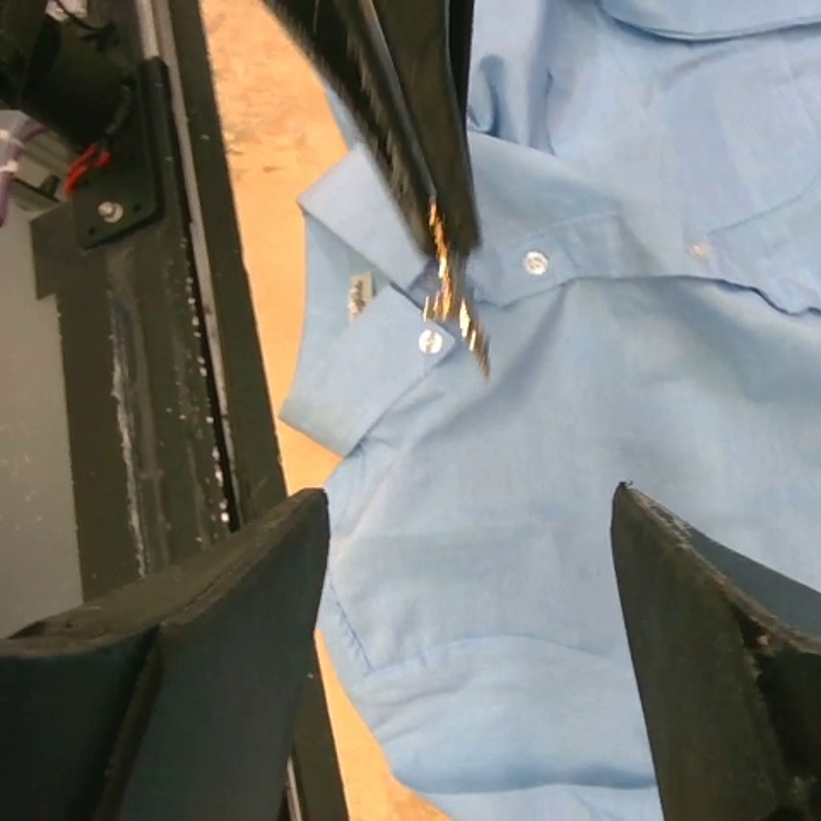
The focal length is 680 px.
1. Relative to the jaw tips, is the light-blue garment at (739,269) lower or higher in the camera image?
higher
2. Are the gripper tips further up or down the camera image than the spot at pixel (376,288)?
down
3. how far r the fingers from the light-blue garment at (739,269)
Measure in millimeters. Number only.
196
